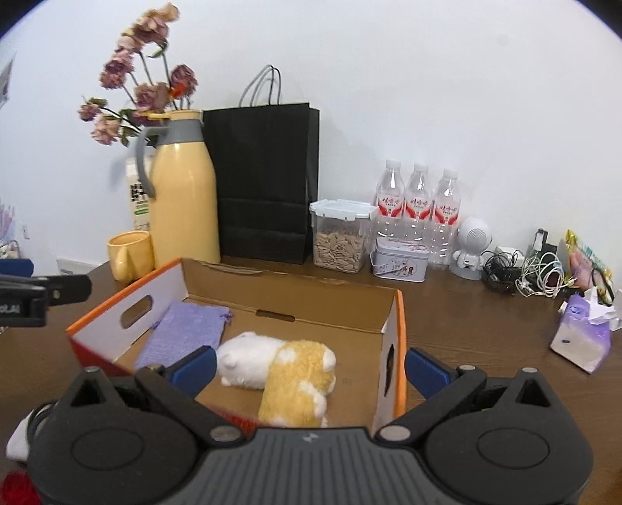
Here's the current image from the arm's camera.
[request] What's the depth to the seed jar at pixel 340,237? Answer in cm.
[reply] 53.9
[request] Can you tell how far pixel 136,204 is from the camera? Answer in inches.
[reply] 21.5
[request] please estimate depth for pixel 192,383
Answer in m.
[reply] 0.106
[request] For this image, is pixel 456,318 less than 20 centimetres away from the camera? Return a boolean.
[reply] false
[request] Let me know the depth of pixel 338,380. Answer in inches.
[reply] 11.9
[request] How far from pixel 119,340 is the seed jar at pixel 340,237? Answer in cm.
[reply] 41.1
